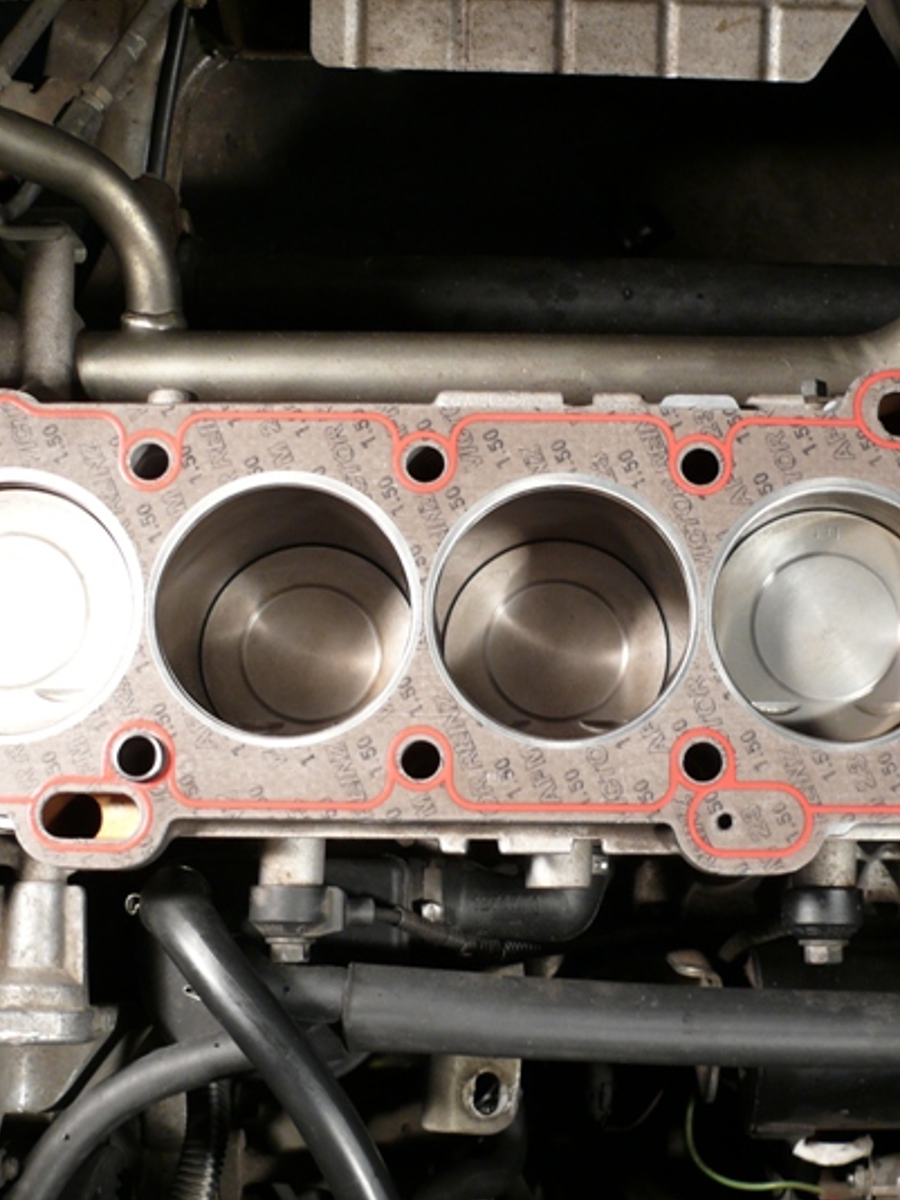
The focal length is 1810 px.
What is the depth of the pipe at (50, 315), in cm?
71.5
